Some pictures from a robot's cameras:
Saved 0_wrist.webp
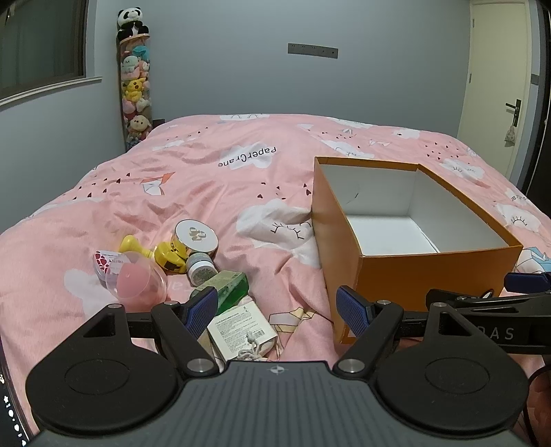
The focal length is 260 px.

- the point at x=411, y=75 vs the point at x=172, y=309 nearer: The point at x=172, y=309.
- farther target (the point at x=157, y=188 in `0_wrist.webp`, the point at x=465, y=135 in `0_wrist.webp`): The point at x=465, y=135 in `0_wrist.webp`.
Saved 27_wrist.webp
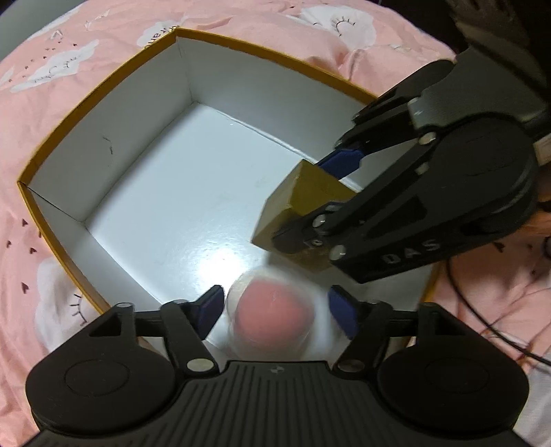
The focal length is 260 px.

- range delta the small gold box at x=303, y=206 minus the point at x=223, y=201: -107 mm.
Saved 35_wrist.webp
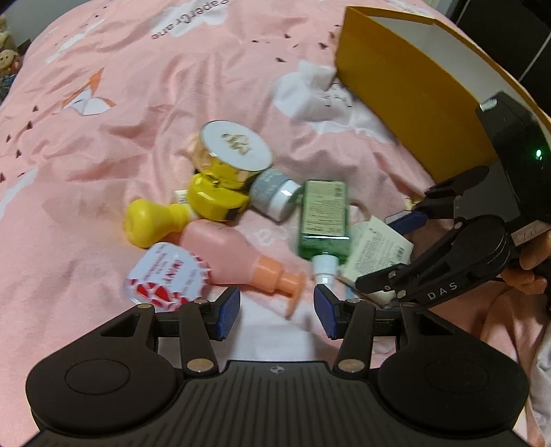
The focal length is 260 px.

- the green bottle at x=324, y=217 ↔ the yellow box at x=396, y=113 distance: 166 mm.
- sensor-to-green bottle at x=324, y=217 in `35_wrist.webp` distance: 221 mm.
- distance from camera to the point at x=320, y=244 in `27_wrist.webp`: 131 mm.
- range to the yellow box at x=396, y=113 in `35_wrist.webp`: 259 mm.
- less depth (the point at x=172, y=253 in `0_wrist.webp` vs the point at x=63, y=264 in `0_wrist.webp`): The point at x=63, y=264 in `0_wrist.webp`.
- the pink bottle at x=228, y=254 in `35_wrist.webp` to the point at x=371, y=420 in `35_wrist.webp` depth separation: 149 mm.
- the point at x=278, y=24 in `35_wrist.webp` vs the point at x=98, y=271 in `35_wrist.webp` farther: The point at x=278, y=24 in `35_wrist.webp`.
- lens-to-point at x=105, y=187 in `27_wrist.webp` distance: 234 mm.
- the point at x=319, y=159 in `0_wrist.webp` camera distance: 429 mm.
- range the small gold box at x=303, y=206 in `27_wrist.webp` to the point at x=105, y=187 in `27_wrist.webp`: 224 mm.
